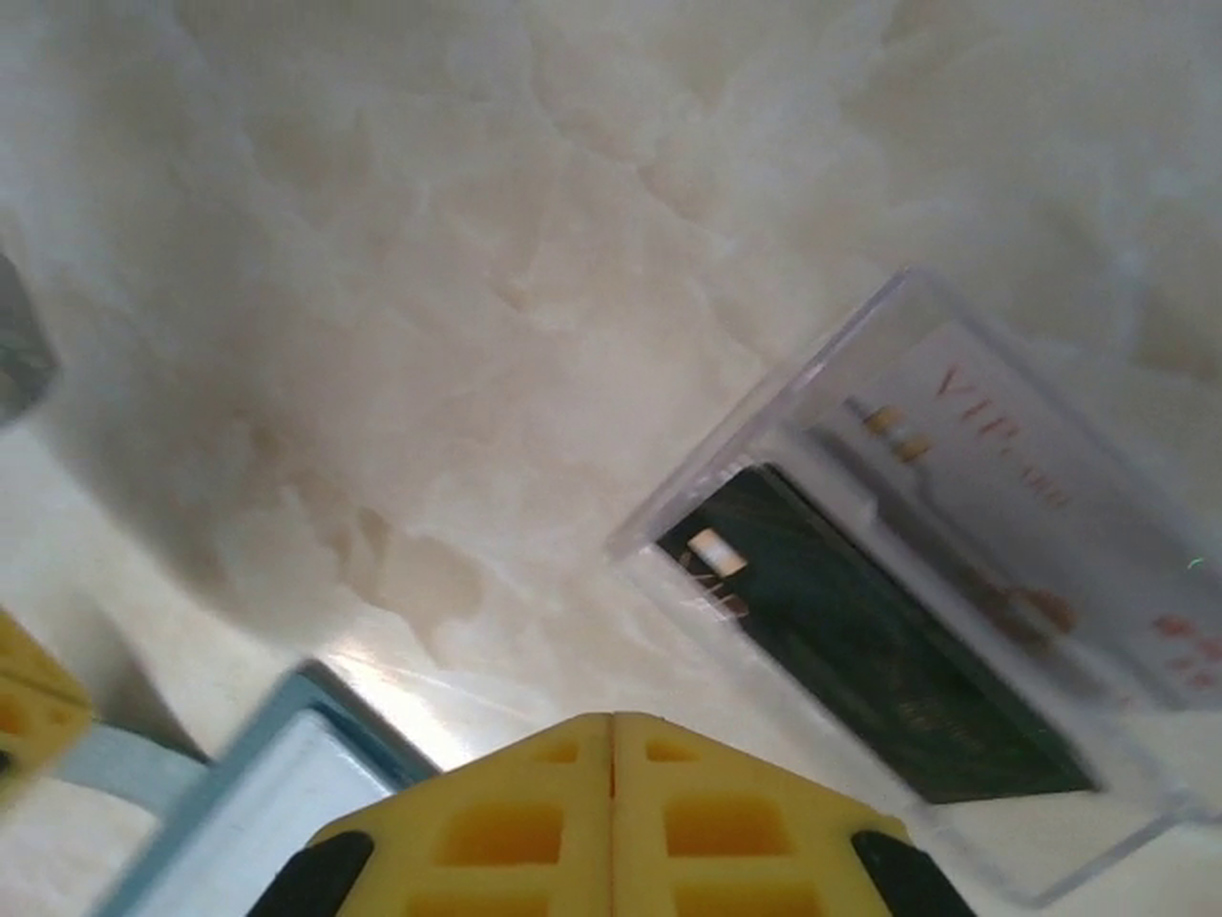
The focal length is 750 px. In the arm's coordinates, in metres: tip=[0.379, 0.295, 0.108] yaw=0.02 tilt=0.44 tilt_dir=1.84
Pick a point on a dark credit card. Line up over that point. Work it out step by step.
Dark credit card: pixel (799, 587)
Spot straight below the gripper: (657, 597)
Offset right in the picture ≈ 0.029 m
Offset up in the picture ≈ 0.010 m
Picture right, in the arm's axes = (cos(yaw), sin(yaw)) = (cos(0.02), sin(0.02)) = (1.000, 0.020)
Picture up, in the arm's axes = (-sin(yaw), cos(yaw)) = (-0.020, 1.000)
Move = offset right * picture right + offset up * picture up = 0.029 * (1.000, 0.020) + 0.010 * (-0.020, 1.000) = (0.029, 0.011) m
New position = tip + move = (0.379, 0.295) + (0.029, 0.011) = (0.408, 0.306) m
Length of the move = sqrt(0.029^2 + 0.011^2) = 0.031 m
Lined up to begin with (within 0.02 m)? 0.031 >= 0.02, so no
